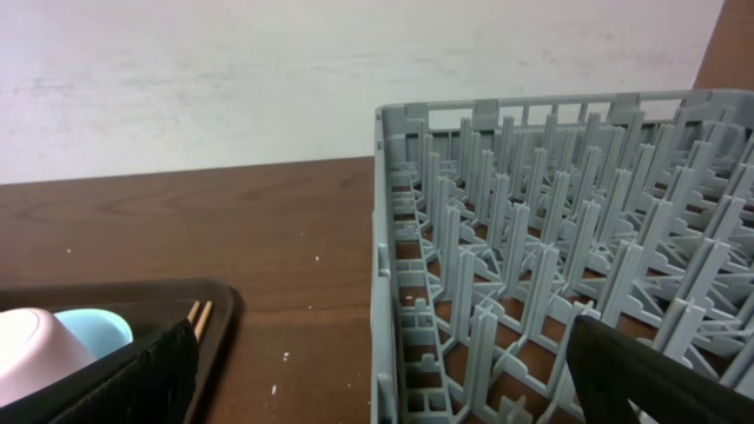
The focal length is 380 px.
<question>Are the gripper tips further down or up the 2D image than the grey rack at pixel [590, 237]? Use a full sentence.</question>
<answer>The gripper tips are further down in the 2D image.</answer>
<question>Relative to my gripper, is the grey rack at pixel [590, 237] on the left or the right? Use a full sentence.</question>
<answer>From the hand's current position, the grey rack at pixel [590, 237] is to the right.</answer>
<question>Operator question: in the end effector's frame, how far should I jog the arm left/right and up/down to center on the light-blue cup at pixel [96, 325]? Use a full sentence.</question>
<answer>To line the gripper up with the light-blue cup at pixel [96, 325] in its own frame, it should move 20 cm left and 12 cm down.</answer>
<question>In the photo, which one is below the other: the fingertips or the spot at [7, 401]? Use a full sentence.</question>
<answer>The spot at [7, 401] appears below the fingertips in the photo.</answer>
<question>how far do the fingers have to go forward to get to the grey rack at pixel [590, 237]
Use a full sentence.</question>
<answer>Measured along the approach axis, the fingertips are short of the grey rack at pixel [590, 237] by 20 cm.</answer>
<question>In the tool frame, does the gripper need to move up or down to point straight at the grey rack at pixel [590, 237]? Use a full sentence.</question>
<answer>To aim directly at the grey rack at pixel [590, 237], the end effector must shift, in its own frame, down.</answer>
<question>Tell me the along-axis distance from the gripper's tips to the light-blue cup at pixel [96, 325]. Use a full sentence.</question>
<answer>For the fingertips to be even with the light-blue cup at pixel [96, 325], the arm must advance 14 cm.</answer>
